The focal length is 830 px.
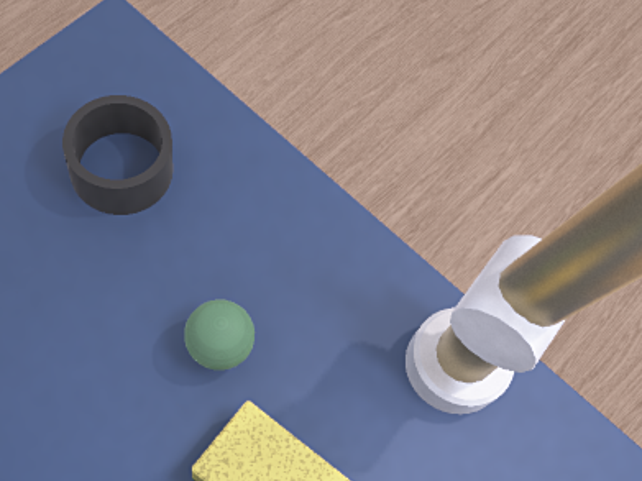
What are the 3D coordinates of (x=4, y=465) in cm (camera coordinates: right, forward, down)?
(-24.6, 62.0, 17.4)

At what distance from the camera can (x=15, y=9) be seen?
1770 mm

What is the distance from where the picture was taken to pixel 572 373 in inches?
62.87

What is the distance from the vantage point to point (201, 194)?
0.747 m

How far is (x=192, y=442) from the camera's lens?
651 millimetres

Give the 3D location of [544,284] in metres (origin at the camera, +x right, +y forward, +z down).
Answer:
(0.130, 0.504, 0.027)

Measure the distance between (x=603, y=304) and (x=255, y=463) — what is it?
47.71 inches

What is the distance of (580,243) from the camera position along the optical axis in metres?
0.463

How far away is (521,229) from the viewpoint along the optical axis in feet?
5.630

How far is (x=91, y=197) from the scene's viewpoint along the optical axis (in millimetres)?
708

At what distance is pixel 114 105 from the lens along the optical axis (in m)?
0.723

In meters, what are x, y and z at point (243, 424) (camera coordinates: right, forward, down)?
(-0.058, 0.625, 0.140)

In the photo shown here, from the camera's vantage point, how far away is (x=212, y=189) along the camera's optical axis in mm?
751
